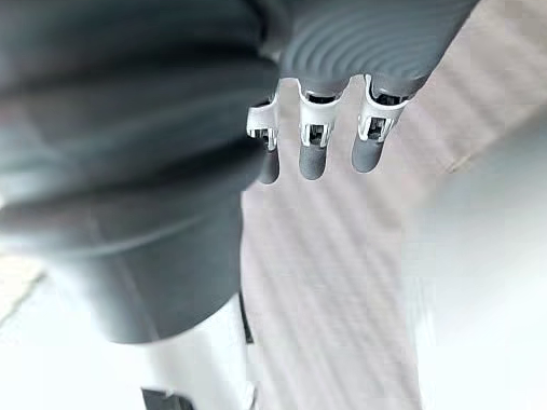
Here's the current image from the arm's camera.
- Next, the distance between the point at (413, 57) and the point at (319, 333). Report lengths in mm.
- 636 mm.
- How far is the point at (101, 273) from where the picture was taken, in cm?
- 6 cm.
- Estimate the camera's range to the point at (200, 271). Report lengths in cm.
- 7 cm.
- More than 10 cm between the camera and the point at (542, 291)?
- Yes.
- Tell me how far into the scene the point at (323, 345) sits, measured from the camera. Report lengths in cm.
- 64 cm.
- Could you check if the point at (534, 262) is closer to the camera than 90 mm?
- No.
